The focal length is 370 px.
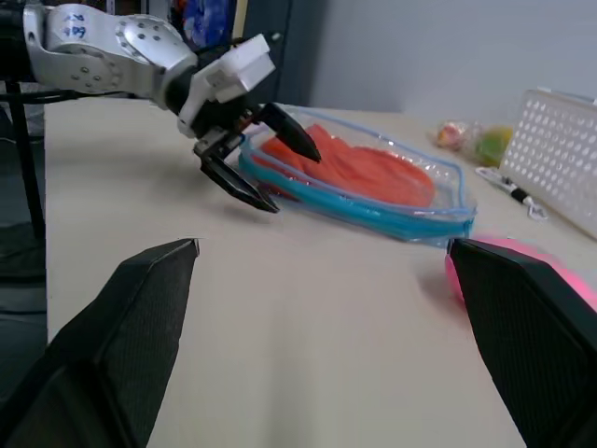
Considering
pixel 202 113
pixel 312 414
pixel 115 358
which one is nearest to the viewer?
pixel 115 358

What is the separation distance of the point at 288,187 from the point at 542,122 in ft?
1.394

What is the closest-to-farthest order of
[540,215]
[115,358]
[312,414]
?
[115,358] → [312,414] → [540,215]

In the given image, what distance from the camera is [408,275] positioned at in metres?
0.302

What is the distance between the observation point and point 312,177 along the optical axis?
35.2 cm

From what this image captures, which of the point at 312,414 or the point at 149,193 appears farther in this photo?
the point at 149,193

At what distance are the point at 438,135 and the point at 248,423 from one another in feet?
2.230

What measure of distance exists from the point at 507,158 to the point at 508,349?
614 millimetres

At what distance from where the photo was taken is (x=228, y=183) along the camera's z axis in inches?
12.30

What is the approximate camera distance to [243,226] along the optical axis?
12.81 inches

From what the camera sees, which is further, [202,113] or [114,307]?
[202,113]

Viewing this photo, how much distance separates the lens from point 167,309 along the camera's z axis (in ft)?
0.256

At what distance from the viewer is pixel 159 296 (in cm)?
7.5

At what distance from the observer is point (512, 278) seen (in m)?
0.073

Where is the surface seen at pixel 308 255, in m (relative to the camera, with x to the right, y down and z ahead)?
(0.011, 0.026, 0.303)

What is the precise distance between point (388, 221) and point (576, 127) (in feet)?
1.102

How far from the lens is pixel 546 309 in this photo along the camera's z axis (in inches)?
2.50

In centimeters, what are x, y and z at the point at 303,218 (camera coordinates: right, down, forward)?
(0.9, -0.4, 35.3)

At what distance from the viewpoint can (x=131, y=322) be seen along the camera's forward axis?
0.062 m

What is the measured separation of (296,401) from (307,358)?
0.092 ft

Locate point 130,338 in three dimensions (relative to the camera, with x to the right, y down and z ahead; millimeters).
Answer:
(-28, 19, 62)

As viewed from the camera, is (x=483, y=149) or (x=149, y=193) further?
(x=483, y=149)
